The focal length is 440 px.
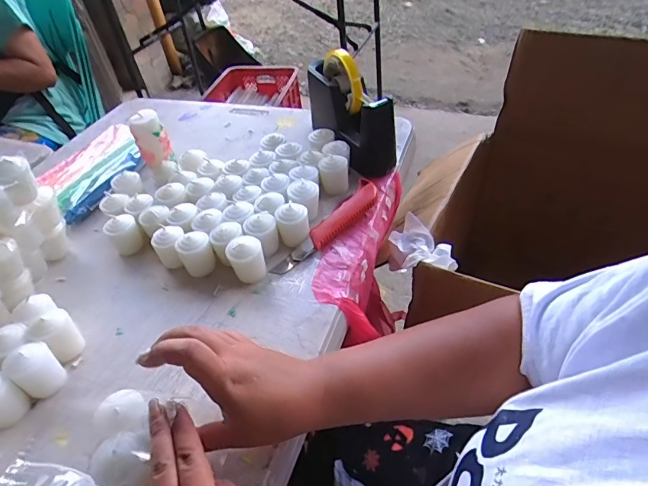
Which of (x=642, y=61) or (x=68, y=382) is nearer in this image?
(x=68, y=382)

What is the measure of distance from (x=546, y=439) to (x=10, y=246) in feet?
1.69

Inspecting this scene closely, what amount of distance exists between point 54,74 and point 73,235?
2.717 feet

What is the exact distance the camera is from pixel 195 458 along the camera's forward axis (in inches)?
11.44

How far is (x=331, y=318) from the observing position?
0.45 m

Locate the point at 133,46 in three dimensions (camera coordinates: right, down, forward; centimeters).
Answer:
(-109.3, -112.7, 252.1)

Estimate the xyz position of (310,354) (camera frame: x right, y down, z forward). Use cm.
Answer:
(-1.3, 10.7, 42.0)

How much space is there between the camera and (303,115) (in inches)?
29.90

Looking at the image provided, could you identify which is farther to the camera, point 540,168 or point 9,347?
point 540,168

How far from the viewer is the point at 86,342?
463 millimetres

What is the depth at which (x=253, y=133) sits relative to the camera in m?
0.75

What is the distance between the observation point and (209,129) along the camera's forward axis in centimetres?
77.3

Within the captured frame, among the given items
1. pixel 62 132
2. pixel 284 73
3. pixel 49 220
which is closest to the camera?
pixel 49 220

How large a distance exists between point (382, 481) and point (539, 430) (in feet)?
0.89

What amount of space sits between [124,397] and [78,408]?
0.09 meters

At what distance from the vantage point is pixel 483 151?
0.73 metres

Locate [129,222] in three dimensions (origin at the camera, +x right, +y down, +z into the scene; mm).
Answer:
(-241, -26, 543)

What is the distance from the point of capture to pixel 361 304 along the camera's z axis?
19.89 inches

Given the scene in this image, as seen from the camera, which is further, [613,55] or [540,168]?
[540,168]

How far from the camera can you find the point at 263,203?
0.53 meters

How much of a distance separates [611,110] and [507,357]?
0.48 m

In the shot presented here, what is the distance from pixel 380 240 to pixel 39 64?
1097mm

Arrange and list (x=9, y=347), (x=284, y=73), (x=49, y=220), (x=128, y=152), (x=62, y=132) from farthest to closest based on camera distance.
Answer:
(x=284, y=73), (x=62, y=132), (x=128, y=152), (x=49, y=220), (x=9, y=347)
